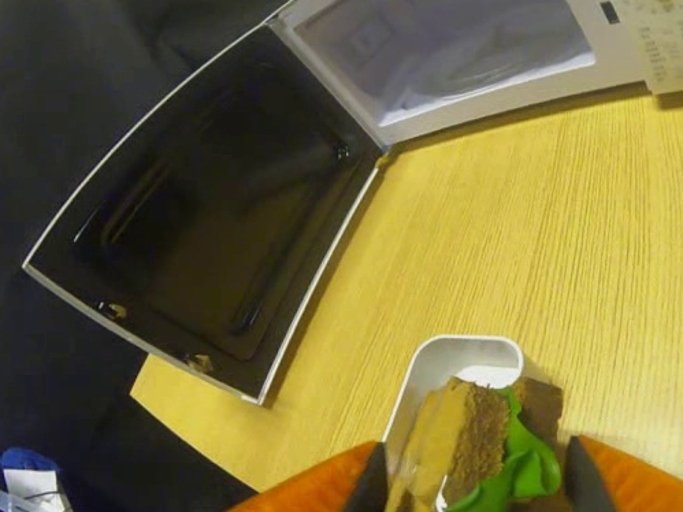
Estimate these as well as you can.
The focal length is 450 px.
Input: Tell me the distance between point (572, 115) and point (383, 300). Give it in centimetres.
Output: Approx. 25.8 centimetres.
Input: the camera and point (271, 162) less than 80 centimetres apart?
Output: Yes.
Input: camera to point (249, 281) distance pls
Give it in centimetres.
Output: Approx. 38.8 centimetres.
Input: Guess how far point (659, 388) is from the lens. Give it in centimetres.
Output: Approx. 16.6 centimetres.
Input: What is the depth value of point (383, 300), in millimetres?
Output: Approx. 366 millimetres.
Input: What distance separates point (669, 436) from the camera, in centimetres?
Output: Approx. 14.7 centimetres.
